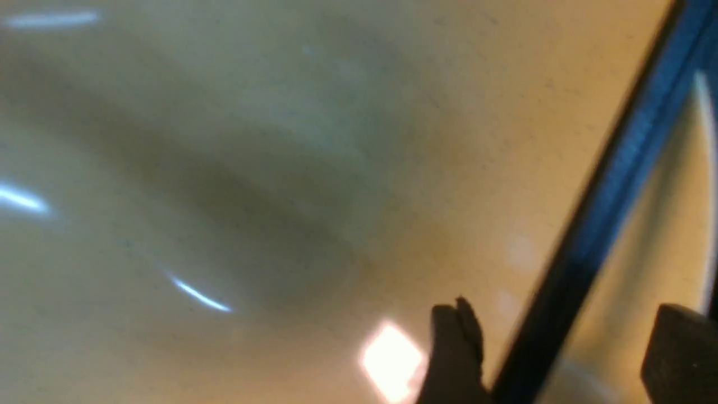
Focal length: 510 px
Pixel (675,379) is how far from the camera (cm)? 10.3 centimeters
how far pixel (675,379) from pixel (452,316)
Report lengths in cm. 4.6 centimeters
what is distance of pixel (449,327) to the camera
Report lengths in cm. 9.9 centimeters
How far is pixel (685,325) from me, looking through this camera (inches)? 3.9 inches
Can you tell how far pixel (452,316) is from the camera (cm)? 10.4 centimeters
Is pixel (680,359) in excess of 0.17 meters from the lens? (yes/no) No
